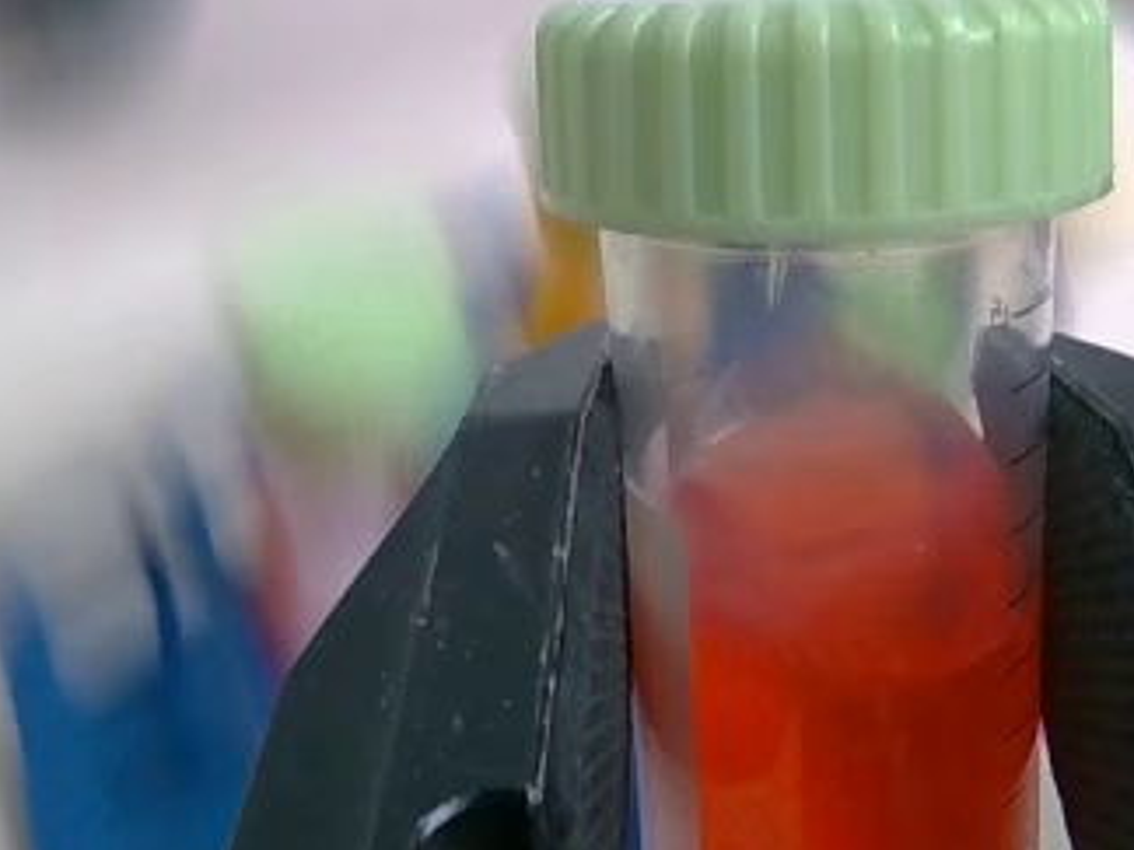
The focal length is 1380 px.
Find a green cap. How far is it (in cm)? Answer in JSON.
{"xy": [824, 110], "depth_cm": 7.1}
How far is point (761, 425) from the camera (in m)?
0.079
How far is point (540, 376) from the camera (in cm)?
9.0
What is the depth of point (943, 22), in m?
0.071
